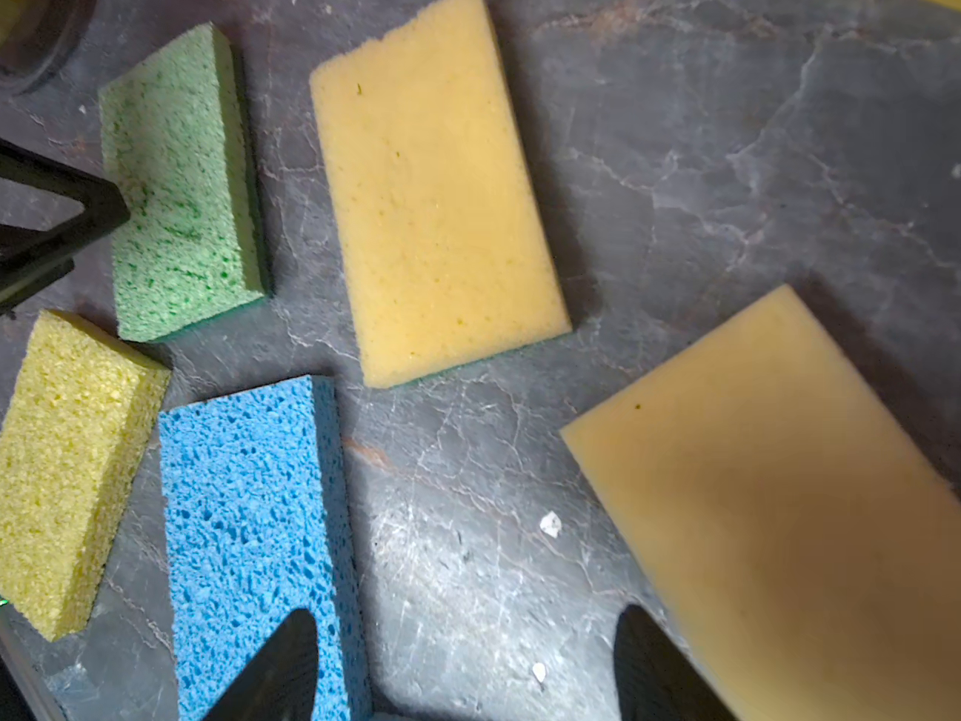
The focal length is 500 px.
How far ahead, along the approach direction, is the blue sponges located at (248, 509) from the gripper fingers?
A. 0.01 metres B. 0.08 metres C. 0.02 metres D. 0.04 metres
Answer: B
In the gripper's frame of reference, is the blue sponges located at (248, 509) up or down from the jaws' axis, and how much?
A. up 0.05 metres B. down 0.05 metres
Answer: B
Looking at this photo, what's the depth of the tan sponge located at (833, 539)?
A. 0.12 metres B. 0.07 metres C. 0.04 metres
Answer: A
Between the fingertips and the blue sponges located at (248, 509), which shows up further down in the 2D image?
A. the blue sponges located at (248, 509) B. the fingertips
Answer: B
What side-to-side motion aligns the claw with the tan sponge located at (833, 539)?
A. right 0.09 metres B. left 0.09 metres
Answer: A
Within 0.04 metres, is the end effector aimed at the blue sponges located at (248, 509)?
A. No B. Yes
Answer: A
